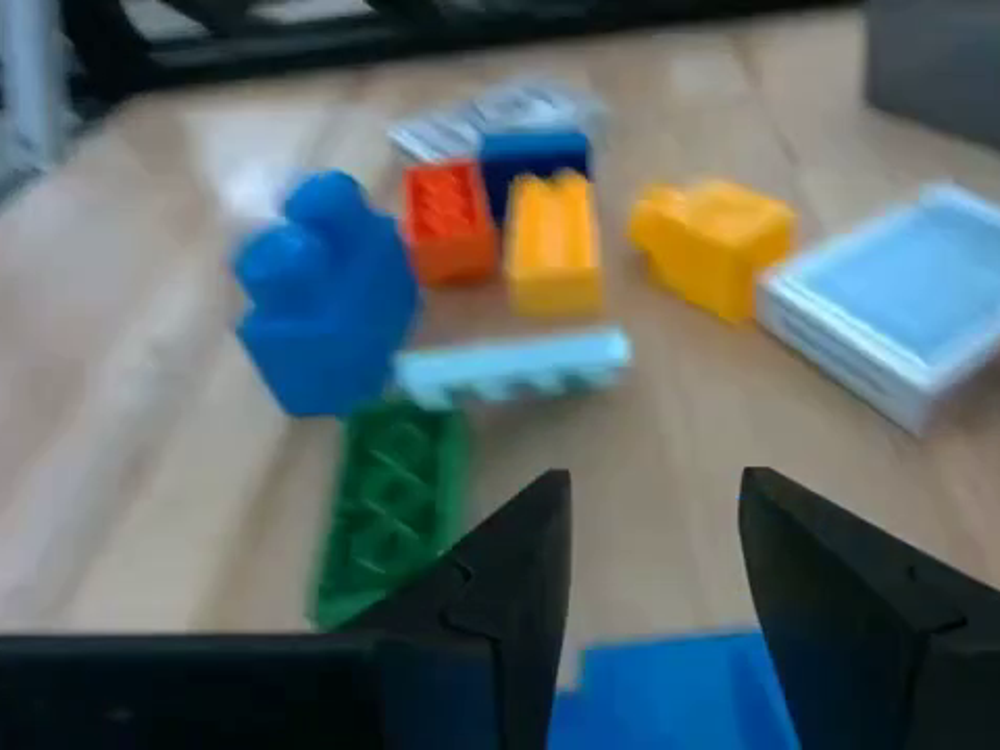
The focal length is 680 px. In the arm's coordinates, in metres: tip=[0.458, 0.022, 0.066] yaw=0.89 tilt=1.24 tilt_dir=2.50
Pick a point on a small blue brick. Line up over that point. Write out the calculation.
Small blue brick: at (540, 153)
Spot straight below the gripper: (670, 659)
Error right in the picture ≈ -0.033 m
Error up in the picture ≈ 0.198 m
Picture right, in the arm's axes = (cos(yaw), sin(yaw)) = (cos(0.89), sin(0.89)) = (0.629, 0.777)
Picture up, in the arm's axes = (-sin(yaw), cos(yaw)) = (-0.777, 0.629)
Move = error right × picture right + error up × picture up = -0.033 × (0.629, 0.777) + 0.198 × (-0.777, 0.629) = (-0.175, 0.099) m
Target = tip + move = (0.458, 0.022) + (-0.175, 0.099) = (0.283, 0.121) m
Length of the move = √((-0.175)² + 0.099²) = 0.201 m
Lined up already (within 0.02 m)? 0.201 ≥ 0.02, so no
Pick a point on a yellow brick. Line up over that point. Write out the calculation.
Yellow brick: at (555, 280)
Spot straight below the gripper: (670, 659)
Error right in the picture ≈ -0.027 m
Error up in the picture ≈ 0.130 m
Picture right, in the arm's axes = (cos(yaw), sin(yaw)) = (cos(0.89), sin(0.89)) = (0.629, 0.777)
Picture up, in the arm's axes = (-sin(yaw), cos(yaw)) = (-0.777, 0.629)
Move = error right × picture right + error up × picture up = -0.027 × (0.629, 0.777) + 0.130 × (-0.777, 0.629) = (-0.118, 0.061) m
Target = tip + move = (0.458, 0.022) + (-0.118, 0.061) = (0.340, 0.083) m
Length of the move = √((-0.118)² + 0.061²) = 0.133 m
Lined up already (within 0.02 m)? 0.133 ≥ 0.02, so no
